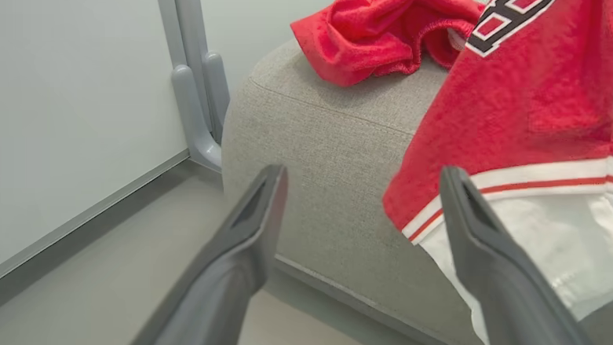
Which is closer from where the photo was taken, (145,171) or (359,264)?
(359,264)

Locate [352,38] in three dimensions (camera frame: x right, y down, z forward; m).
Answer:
(0.042, -0.122, 0.351)

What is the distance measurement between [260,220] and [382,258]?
297mm

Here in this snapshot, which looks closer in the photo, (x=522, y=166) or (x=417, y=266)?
(x=522, y=166)

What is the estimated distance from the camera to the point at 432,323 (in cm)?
37.1

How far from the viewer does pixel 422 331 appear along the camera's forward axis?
1.278 feet

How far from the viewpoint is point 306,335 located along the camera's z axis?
0.513m

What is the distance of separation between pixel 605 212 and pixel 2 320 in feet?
2.155

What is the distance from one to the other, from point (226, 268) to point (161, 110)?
612 millimetres

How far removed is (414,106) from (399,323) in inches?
9.03

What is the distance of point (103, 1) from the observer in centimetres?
50.5

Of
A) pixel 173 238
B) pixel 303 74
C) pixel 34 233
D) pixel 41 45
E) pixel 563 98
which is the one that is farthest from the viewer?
pixel 173 238

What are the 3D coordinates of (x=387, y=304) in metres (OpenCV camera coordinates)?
(0.083, 0.136, 0.399)

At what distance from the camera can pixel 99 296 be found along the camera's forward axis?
559mm

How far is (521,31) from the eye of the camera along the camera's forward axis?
18.4 centimetres

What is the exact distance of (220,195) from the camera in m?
0.735

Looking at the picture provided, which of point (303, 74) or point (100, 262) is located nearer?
point (303, 74)

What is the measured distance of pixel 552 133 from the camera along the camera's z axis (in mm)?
177

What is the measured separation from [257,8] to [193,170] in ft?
1.092

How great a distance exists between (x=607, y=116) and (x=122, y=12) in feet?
1.844

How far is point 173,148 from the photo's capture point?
696 millimetres

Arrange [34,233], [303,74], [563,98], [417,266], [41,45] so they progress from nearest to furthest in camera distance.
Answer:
[563,98], [417,266], [303,74], [41,45], [34,233]

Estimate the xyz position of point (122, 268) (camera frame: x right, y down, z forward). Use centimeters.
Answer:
(-26.5, 13.9, 59.8)
